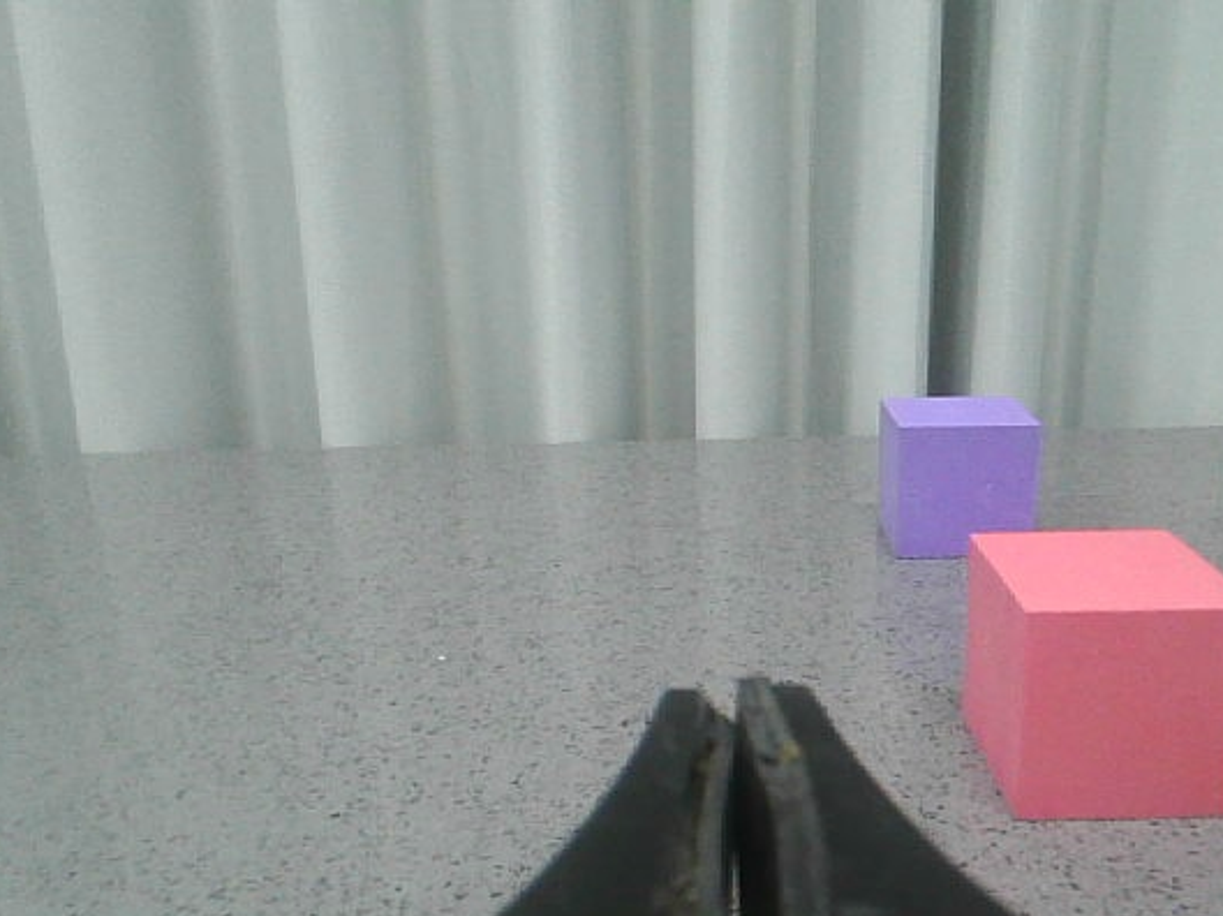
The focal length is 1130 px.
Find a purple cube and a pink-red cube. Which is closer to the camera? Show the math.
Purple cube: pixel (962, 456), depth ≈ 48.4 cm
Pink-red cube: pixel (1110, 658), depth ≈ 28.8 cm
Comparison: 28.8 < 48.4
Answer: pink-red cube
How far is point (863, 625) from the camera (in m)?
0.43
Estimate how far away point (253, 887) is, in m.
0.28
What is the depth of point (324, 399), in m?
0.69
